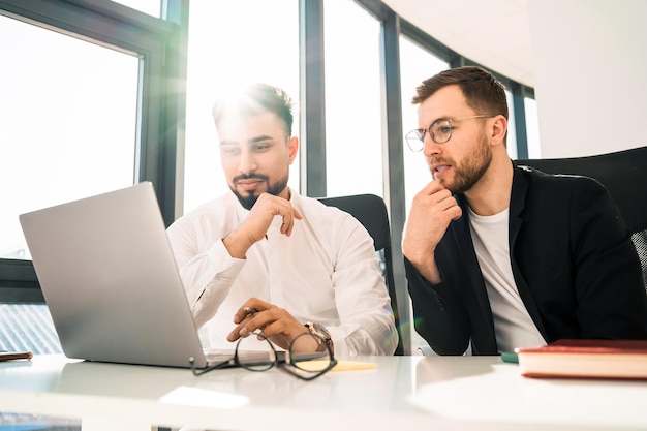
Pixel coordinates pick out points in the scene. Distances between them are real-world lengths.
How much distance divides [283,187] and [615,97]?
1.86 metres

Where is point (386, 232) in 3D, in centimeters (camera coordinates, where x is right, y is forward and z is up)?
(19, 161, -5)

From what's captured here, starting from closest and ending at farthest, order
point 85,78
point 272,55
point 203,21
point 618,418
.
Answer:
point 618,418 → point 85,78 → point 203,21 → point 272,55

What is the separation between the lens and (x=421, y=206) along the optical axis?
1.33 m

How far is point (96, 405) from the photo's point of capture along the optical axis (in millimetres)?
513

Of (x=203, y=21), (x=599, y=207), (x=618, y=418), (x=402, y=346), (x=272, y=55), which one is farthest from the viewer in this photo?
(x=272, y=55)

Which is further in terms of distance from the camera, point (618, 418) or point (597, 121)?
point (597, 121)

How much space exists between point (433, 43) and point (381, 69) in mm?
792

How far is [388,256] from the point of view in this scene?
5.22 feet

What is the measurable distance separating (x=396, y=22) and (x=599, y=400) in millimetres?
3698

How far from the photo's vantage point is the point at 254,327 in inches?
36.0

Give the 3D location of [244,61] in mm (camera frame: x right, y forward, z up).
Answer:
(-379, 2488, 737)

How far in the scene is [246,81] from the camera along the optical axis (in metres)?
2.27

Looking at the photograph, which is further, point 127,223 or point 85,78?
point 85,78

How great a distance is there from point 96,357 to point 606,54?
8.91 feet

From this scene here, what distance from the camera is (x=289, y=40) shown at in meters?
2.87

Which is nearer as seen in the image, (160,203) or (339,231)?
(339,231)

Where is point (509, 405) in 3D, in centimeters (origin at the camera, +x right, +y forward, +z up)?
(15, 42, -15)

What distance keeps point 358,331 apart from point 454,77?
2.83 feet

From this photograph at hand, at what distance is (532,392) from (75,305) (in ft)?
2.28

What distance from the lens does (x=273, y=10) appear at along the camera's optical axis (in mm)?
2766

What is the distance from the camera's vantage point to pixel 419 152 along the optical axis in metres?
1.65

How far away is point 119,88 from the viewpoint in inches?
78.0
